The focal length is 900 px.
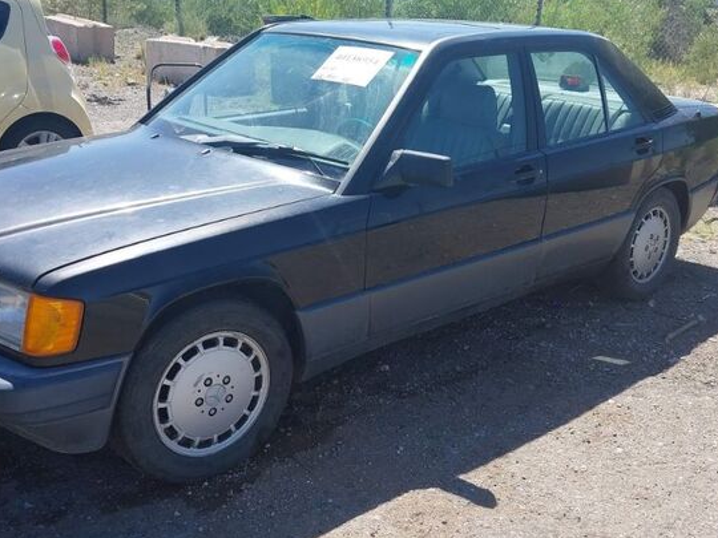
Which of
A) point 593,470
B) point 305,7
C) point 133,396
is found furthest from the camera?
point 305,7

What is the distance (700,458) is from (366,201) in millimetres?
1833

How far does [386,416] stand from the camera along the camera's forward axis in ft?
13.5

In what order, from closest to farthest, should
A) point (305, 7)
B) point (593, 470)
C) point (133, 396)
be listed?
1. point (133, 396)
2. point (593, 470)
3. point (305, 7)

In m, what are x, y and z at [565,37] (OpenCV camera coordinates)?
(1.14, -1.28, 4.97)

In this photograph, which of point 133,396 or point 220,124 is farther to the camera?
point 220,124

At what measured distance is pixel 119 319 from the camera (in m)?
3.04

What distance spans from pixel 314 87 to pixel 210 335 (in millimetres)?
1437

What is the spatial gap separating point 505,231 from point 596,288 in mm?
1562

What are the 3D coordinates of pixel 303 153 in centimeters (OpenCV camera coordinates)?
(-24, -51, 394)

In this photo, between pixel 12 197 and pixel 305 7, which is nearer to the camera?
pixel 12 197

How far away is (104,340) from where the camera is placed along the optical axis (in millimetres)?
3036

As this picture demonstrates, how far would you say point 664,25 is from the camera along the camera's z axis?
55.7 ft

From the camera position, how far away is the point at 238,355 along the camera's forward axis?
3.47 meters

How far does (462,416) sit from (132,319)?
1727 mm

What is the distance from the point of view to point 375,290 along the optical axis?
387 centimetres

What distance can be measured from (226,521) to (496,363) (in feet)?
6.27

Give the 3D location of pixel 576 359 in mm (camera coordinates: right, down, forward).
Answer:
(1163, 483, 4827)

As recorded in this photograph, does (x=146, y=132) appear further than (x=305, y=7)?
No

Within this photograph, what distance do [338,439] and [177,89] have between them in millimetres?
2090

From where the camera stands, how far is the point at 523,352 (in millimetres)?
4868

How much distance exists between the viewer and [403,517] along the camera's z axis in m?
3.38

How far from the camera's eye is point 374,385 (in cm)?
440
